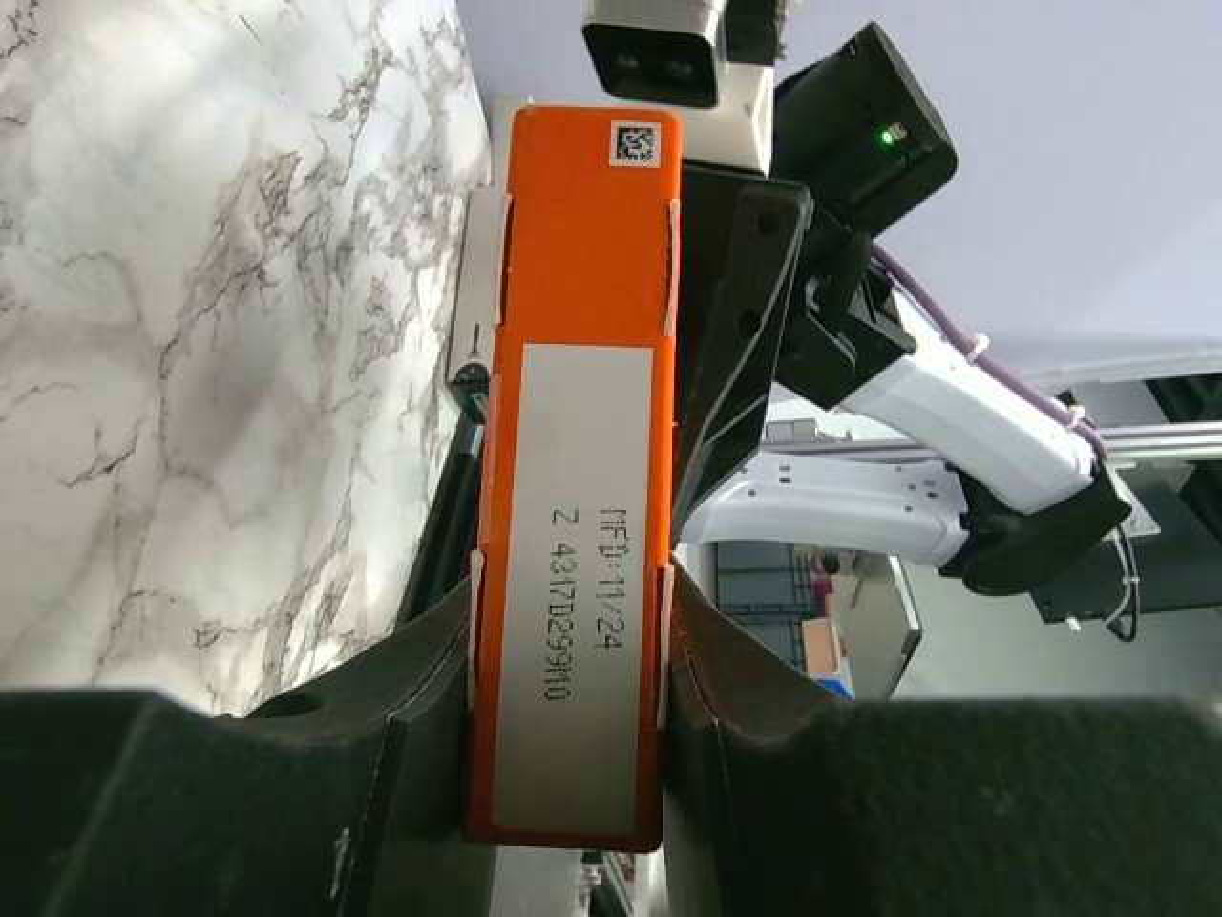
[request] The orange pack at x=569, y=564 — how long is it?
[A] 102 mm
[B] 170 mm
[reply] [A]
